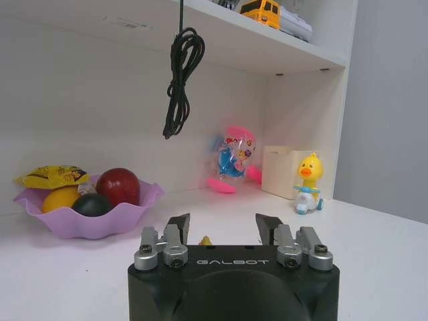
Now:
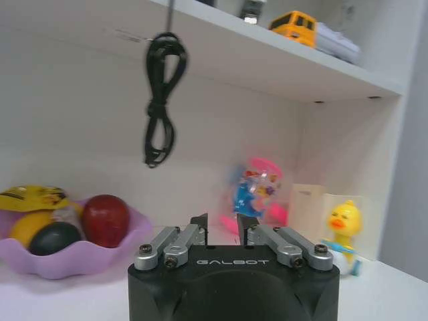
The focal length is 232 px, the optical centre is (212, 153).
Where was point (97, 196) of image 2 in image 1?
[110, 170]
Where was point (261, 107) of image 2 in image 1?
[234, 81]
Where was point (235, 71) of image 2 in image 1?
[215, 51]
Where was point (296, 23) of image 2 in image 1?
[264, 8]
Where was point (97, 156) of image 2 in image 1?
[99, 136]
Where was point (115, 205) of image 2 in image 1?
[128, 176]
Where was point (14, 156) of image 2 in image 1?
[21, 142]
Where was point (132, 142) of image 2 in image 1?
[128, 121]
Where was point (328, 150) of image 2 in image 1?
[290, 115]
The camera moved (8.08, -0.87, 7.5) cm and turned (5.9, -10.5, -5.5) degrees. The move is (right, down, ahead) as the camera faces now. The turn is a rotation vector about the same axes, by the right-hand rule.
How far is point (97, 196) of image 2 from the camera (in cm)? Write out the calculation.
In image 1: (110, 170)
Lens distortion: small
Corrected for the turn = (110, 170) rotated by (-5.9, 10.5, 5.5) degrees = (154, 185)
Parallax in x = 154 - 97 = 57 px
Pixels from centre = 154 - 212 = -58 px
Depth = (focal length · move right - pixels from centre · move ahead) / parallax = (232 · 8.08 - (-58) · 7.5) / 57 = (1874.56 - (-435)) / 57 = 2309.56 / 57 = 40.5 cm
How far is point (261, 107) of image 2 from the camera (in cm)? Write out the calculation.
In image 1: (234, 81)
Lens distortion: small
Corrected for the turn = (234, 81) rotated by (-5.9, 10.5, 5.5) degrees = (283, 109)
Parallax in x = 283 - 261 = 22 px
Pixels from centre = 283 - 212 = 71 px
Depth = (focal length · move right - pixels from centre · move ahead) / parallax = (232 · 8.08 - 71 · 7.5) / 22 = (1874.56 - 532.5) / 22 = 1342.06 / 22 = 61.0 cm
